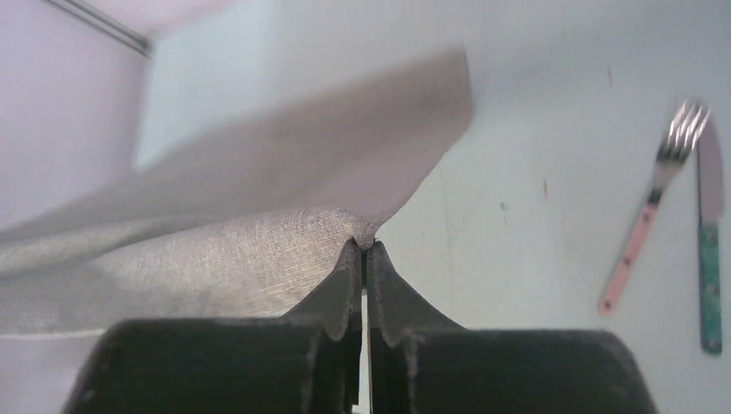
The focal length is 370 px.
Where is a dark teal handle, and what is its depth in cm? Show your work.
Pixel: (711, 338)
Edge pixels: (707, 224), (712, 354)
Span in pixels = sqrt((712 - 707)**2 + (354 - 224)**2) = 130 px
Real span ~ 11.5 cm
Distance = focal length * real span / span in pixels = 370 * 11.5 / 130 = 32.7 cm
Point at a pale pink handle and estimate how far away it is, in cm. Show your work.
Pixel: (608, 305)
Edge pixels: (603, 315), (653, 204)
Span in pixels = sqrt((653 - 603)**2 + (315 - 204)**2) = 122 px
Real span ~ 12.0 cm
Distance = focal length * real span / span in pixels = 370 * 12.0 / 122 = 36.4 cm
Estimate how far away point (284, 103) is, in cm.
63.0
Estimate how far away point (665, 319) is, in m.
0.34
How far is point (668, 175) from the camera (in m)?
0.36
